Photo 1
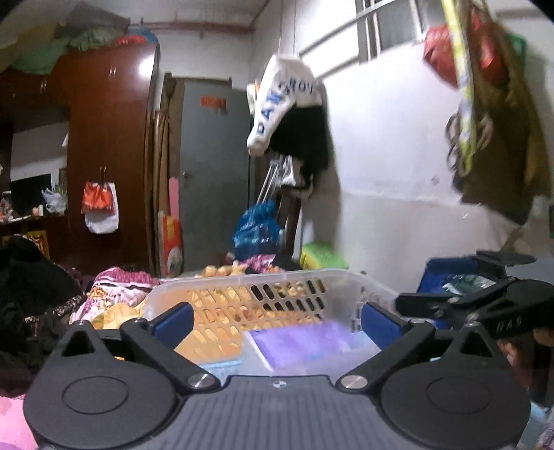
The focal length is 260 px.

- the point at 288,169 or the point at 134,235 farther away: The point at 134,235.
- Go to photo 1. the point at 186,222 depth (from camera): 8.3 ft.
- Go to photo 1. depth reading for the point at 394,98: 2.9 ft.
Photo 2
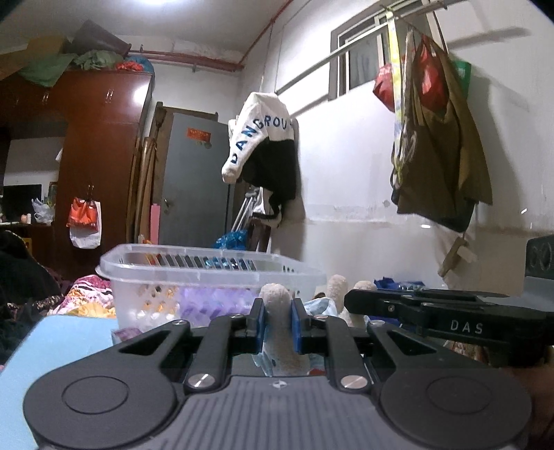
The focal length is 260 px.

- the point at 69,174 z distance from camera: 5.8 ft.
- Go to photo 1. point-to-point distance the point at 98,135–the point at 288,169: 5.6 ft.
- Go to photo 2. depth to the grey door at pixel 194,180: 8.6 ft.
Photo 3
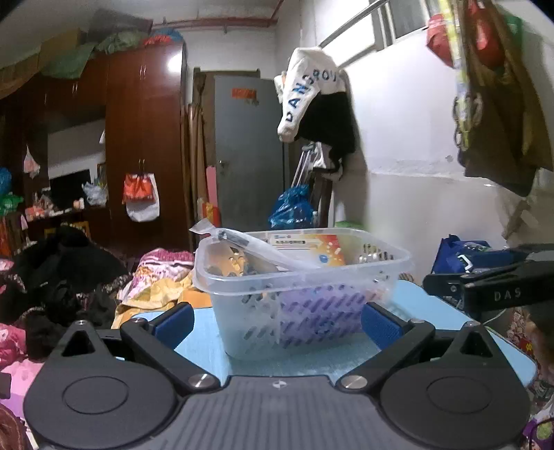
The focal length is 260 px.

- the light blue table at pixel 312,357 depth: 1.0 ft.
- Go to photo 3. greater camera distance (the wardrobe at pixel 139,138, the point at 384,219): The wardrobe at pixel 139,138.
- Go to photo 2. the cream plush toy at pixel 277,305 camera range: 0.5 ft.
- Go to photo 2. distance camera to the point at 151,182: 8.1 ft.
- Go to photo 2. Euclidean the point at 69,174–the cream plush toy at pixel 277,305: 8.5 ft.
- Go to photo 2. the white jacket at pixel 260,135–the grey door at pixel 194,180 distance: 5.1 ft.
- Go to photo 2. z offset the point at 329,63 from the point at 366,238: 0.7 ft.
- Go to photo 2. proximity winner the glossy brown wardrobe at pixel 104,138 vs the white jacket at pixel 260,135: The white jacket.
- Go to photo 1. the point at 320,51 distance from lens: 4.2 ft.
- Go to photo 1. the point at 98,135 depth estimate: 5.6 ft.
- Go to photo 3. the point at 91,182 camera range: 7.5 ft.
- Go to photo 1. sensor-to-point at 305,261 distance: 4.4 ft.
